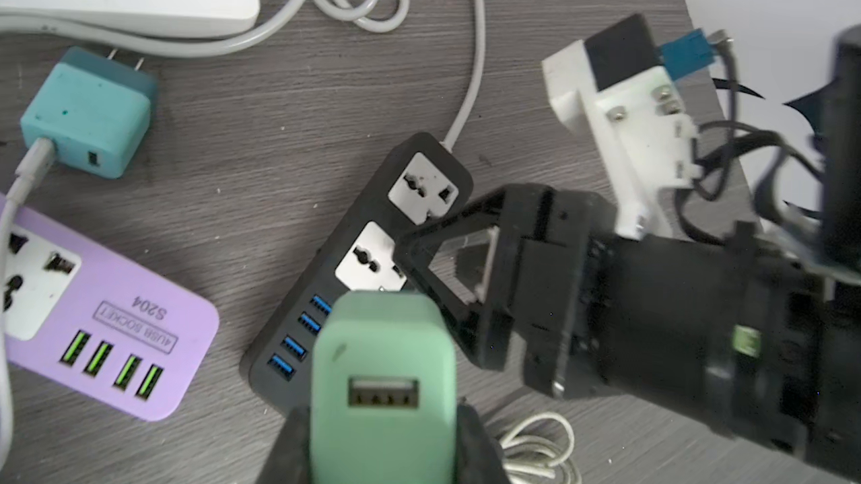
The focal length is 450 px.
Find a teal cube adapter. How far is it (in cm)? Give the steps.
Position in the image: (89, 110)
Edge pixels: (64, 164), (115, 61)
Size in pixels = sqrt((115 - 64)**2 + (164 - 61)**2) = 115 px
Real size ~ 4.9 cm
Distance from the camera = focal length * real size / size in pixels = 450 * 4.9 / 115 = 19.2 cm
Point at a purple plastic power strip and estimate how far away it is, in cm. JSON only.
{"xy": [112, 292], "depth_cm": 18.7}
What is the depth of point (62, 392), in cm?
19.9
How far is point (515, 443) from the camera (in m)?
0.278
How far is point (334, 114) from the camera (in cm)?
28.1
